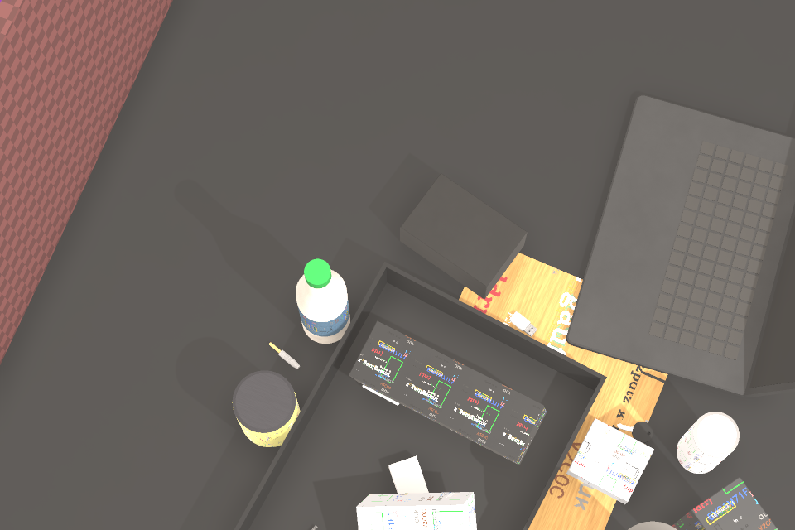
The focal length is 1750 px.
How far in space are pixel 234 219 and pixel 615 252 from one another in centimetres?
48.0

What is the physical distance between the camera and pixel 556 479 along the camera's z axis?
2.115 m

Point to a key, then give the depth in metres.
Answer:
(639, 431), 2.127 metres

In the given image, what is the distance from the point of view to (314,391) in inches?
81.44

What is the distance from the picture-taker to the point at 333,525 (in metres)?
2.098

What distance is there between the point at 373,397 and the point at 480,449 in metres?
0.145

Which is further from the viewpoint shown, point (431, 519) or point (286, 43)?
point (286, 43)

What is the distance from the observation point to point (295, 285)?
85.91 inches

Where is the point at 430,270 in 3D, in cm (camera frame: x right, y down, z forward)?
(4.1, 0.7, 218.7)

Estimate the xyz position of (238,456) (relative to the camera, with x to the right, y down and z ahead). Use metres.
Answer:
(-0.193, 0.233, 2.125)

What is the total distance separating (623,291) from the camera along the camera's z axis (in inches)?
85.23

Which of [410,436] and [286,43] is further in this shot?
[286,43]

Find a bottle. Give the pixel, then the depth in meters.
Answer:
[322, 302], 2.004 meters

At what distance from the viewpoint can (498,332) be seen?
83.43 inches

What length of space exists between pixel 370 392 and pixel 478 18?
51.5cm

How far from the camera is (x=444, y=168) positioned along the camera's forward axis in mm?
2222

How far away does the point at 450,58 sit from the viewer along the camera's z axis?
89.05 inches

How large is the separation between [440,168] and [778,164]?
1.400 feet
